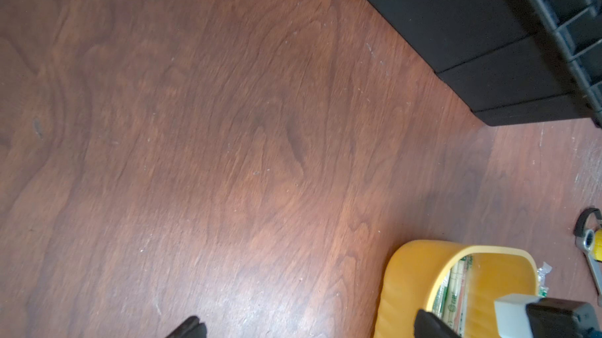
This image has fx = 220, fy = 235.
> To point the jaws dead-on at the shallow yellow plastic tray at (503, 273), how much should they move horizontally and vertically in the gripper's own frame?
214 millimeters right / 101 millimeters down
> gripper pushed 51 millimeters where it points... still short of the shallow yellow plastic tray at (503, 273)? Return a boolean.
True
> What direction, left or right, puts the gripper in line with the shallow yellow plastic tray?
Right
